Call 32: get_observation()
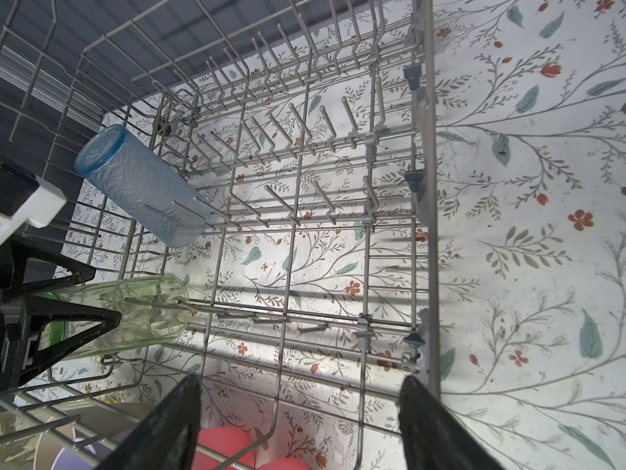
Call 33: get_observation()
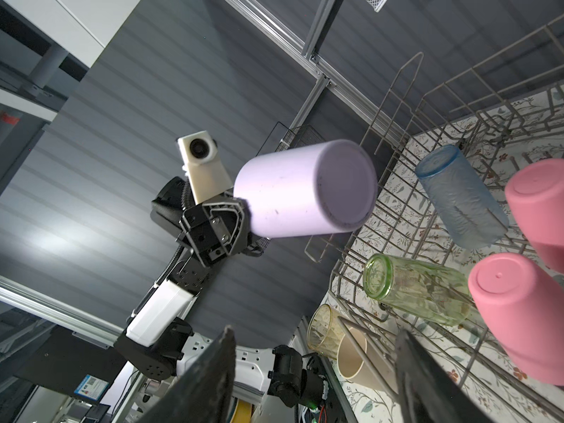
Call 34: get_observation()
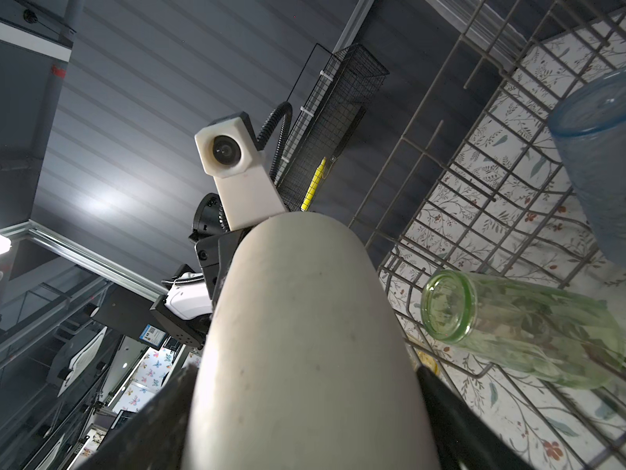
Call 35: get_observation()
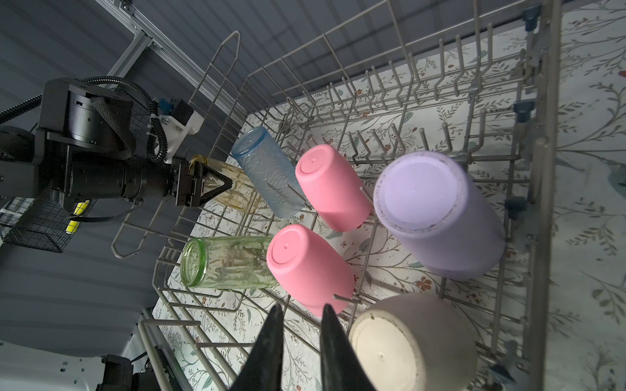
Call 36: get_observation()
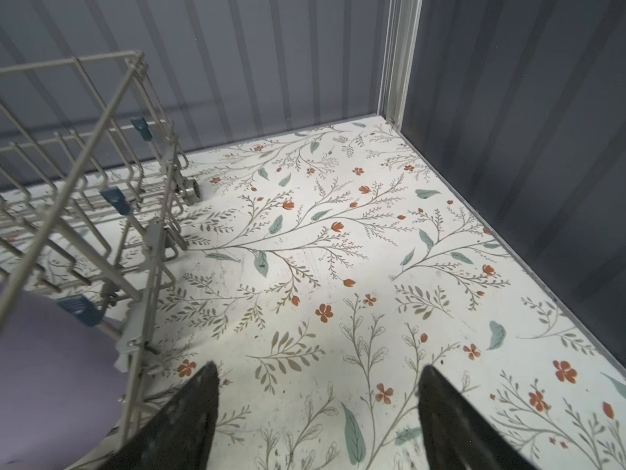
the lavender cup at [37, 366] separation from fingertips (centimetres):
13.1
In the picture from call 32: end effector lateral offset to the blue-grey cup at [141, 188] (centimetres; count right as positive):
-17.3
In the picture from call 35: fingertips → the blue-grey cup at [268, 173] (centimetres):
27.6
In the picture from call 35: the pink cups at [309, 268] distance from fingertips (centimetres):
14.0
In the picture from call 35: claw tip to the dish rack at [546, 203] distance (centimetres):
14.2
